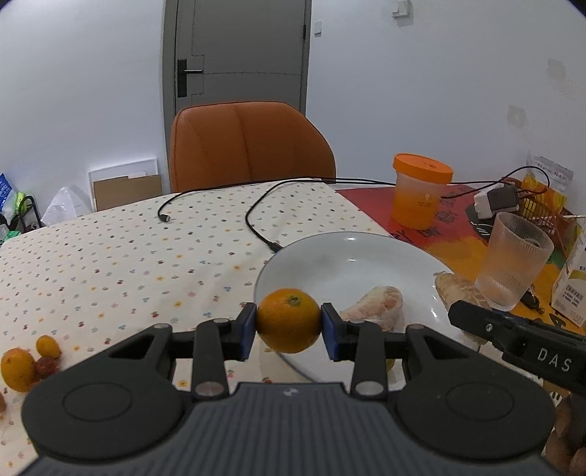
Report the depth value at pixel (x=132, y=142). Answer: About 130.9cm.
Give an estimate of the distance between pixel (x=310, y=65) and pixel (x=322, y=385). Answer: 177.0cm
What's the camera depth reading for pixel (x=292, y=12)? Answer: 121.8cm, roughly.
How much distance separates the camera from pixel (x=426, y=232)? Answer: Around 40.5cm.
